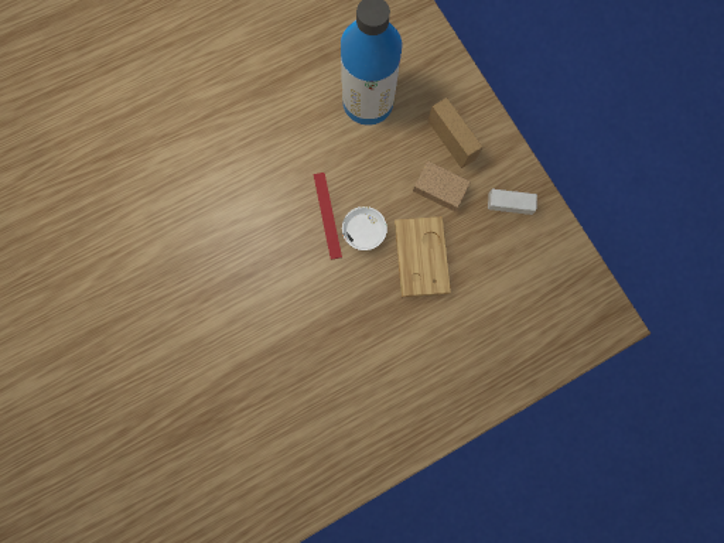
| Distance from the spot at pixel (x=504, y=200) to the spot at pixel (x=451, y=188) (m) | 0.060 |
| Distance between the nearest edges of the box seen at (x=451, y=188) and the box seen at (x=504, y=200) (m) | 0.025 |
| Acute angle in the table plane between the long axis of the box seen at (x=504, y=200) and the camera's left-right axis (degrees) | 7 |
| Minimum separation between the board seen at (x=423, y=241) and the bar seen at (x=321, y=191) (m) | 0.062 |
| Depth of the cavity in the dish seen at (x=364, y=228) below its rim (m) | 0.010 |
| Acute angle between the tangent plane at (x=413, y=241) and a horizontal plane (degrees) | 0 |
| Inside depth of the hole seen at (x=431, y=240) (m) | 0.005 |
